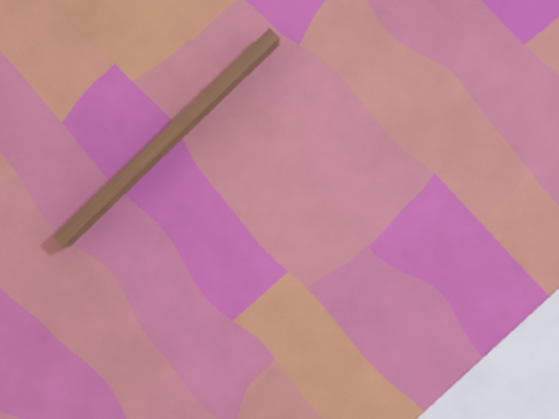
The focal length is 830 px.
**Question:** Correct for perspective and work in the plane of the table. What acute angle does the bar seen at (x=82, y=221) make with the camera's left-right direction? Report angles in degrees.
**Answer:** 44°

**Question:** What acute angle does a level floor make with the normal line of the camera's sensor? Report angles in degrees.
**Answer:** 88°

